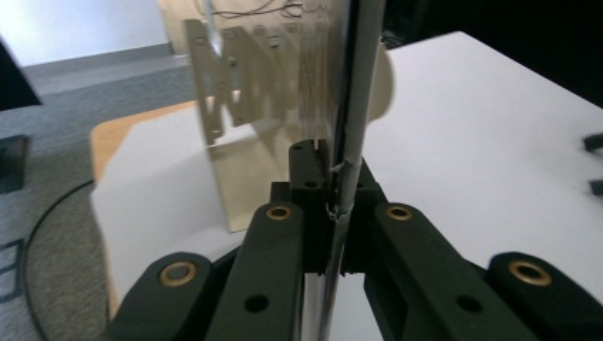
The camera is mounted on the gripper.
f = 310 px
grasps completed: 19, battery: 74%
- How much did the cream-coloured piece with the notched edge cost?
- I can't tell its price from a photo.
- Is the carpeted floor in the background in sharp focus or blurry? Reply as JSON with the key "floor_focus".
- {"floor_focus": "blurry"}
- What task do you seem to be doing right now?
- Gripping a thin upright panel
- Of the spot at pixel <67, 127> and the spot at <246, 174>, which sits deeper in the scene?
- The spot at pixel <67, 127>.
- Which sits closer to the camera, the spot at pixel <505, 263> or the spot at pixel <31, 44>, in this frame?
- The spot at pixel <505, 263>.
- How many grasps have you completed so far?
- 19 grasps
